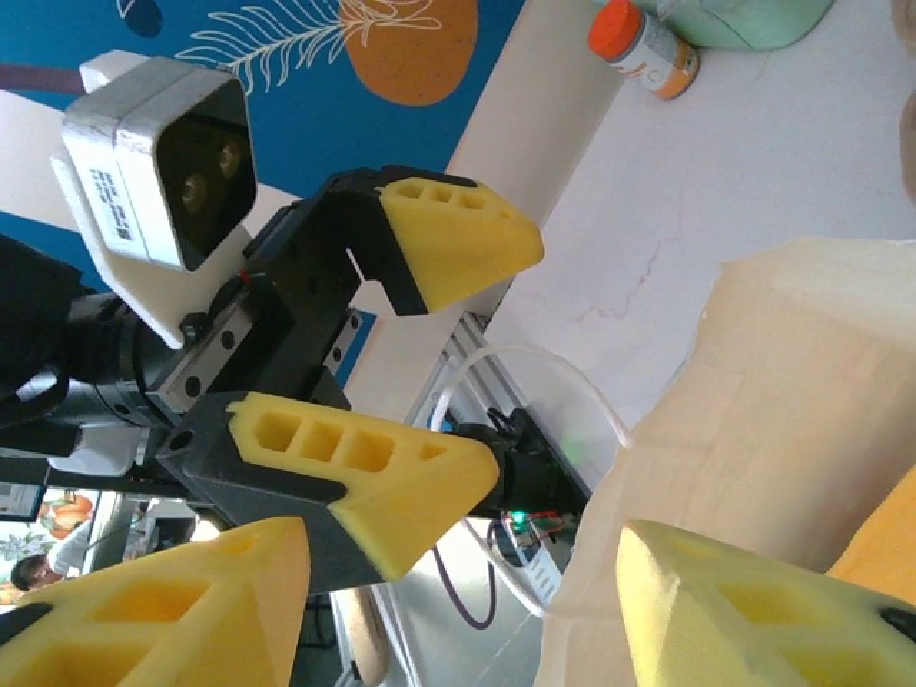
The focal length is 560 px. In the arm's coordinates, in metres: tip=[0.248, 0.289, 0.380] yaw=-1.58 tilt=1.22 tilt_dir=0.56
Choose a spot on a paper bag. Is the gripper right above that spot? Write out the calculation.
Paper bag: pixel (780, 435)
Spot straight below the gripper: right of the picture
Error right in the picture ≈ -0.037 m
Error up in the picture ≈ 0.060 m
Picture right, in the arm's axes = (cos(yaw), sin(yaw)) = (cos(-1.58), sin(-1.58)) = (-0.009, -1.000)
Picture up, in the arm's axes = (-sin(yaw), cos(yaw)) = (1.000, -0.009)
Move = error right × picture right + error up × picture up = -0.037 × (-0.009, -1.000) + 0.060 × (1.000, -0.009) = (0.060, 0.036) m
Target = tip + move = (0.248, 0.289) + (0.060, 0.036) = (0.308, 0.325) m
Distance to move = √(0.060² + 0.036²) = 0.070 m
Lined up (within 0.02 m)? 0.070 ≥ 0.02, so no
